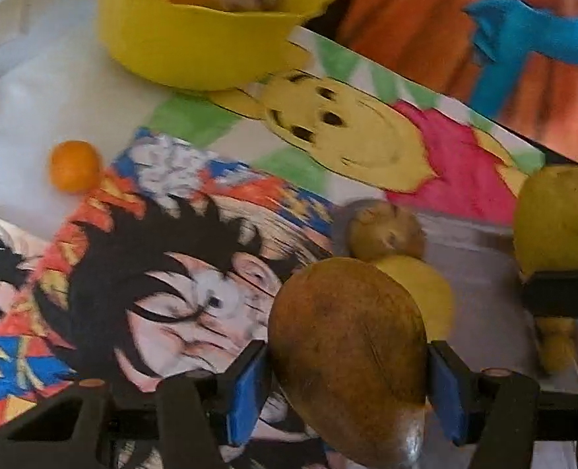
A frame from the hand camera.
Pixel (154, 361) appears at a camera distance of twenty-four centimetres.
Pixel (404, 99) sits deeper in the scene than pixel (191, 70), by fourteen centimetres.
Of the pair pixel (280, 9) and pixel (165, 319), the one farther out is pixel (280, 9).
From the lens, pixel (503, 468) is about six centimetres away.
